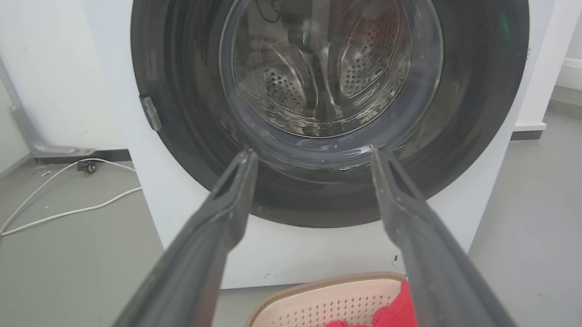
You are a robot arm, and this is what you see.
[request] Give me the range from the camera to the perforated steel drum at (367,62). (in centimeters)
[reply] around 43.5 centimeters
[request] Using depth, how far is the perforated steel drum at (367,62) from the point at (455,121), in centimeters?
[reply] around 15.6 centimeters
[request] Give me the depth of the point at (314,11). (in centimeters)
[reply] around 38.0 centimeters
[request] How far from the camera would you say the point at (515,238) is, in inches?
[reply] around 28.7 inches
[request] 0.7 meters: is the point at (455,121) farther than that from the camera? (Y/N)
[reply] N
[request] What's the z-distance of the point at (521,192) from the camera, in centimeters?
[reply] around 87.2 centimeters
